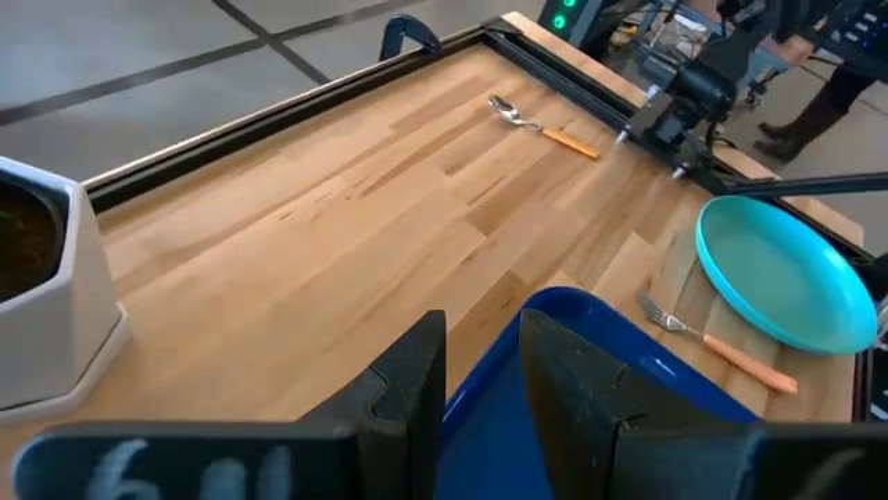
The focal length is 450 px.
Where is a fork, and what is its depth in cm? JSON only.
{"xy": [774, 379], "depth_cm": 51.0}
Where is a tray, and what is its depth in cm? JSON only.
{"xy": [491, 459], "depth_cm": 38.5}
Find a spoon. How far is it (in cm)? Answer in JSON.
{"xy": [504, 109], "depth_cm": 70.1}
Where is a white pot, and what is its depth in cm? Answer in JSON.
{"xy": [63, 320], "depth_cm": 26.6}
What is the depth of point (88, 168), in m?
1.49
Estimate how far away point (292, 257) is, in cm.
45.3
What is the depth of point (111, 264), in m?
0.40
